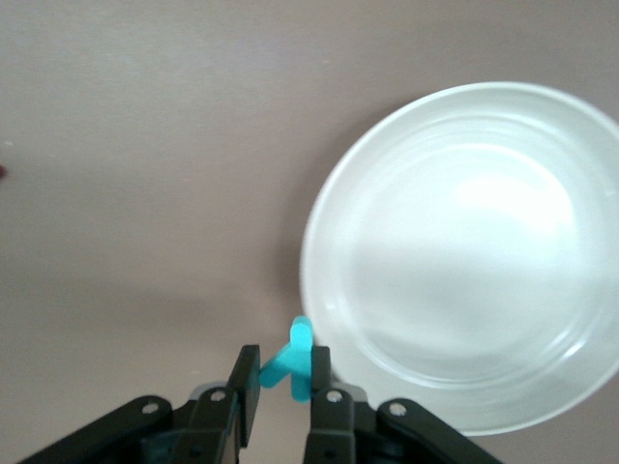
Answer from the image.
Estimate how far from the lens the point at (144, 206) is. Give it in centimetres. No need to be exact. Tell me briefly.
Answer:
Seen from the camera, the point at (144, 206) lies at a depth of 22 cm.
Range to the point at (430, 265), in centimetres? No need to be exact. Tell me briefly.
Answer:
Seen from the camera, the point at (430, 265) lies at a depth of 22 cm.
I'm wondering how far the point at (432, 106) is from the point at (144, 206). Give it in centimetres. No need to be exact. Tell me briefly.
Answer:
Taking depth into account, the point at (144, 206) and the point at (432, 106) are 17 cm apart.
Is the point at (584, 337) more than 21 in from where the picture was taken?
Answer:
No
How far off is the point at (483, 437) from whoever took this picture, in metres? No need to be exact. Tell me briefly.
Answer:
From the viewpoint of this photo, the point at (483, 437) is 0.25 m away.
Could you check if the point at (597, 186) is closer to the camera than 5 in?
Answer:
No
